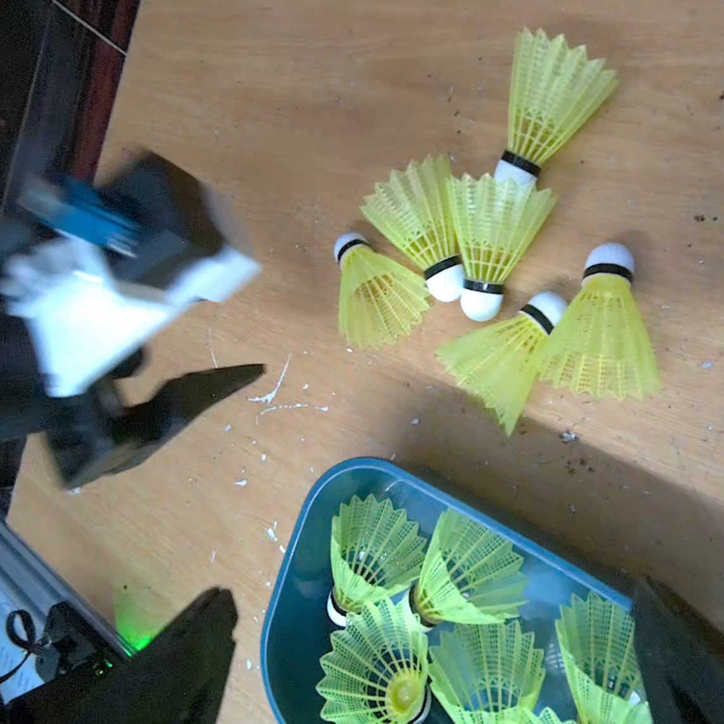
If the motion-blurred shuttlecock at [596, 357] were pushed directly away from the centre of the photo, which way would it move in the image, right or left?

right

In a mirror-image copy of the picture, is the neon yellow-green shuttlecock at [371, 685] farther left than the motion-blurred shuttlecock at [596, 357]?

no

